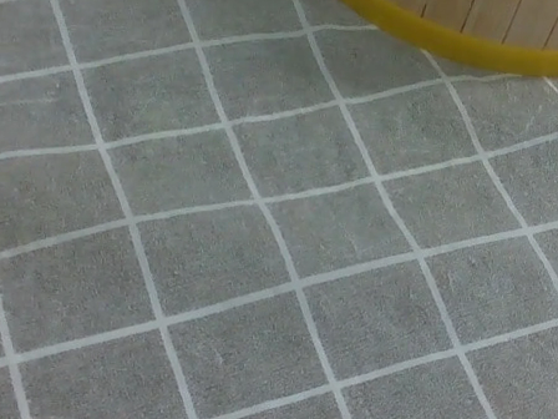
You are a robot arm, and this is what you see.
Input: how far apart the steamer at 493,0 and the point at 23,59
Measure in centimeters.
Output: 18.9 cm
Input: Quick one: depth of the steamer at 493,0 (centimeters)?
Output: 45.2 cm
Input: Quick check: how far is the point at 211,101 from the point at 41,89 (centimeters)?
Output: 6.5 cm
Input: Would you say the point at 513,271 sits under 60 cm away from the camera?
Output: yes
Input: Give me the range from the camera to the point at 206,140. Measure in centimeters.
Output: 44.1 cm
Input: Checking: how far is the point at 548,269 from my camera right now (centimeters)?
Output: 43.0 cm
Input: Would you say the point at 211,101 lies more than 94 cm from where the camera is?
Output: no
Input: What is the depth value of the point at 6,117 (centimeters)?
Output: 43.0 cm
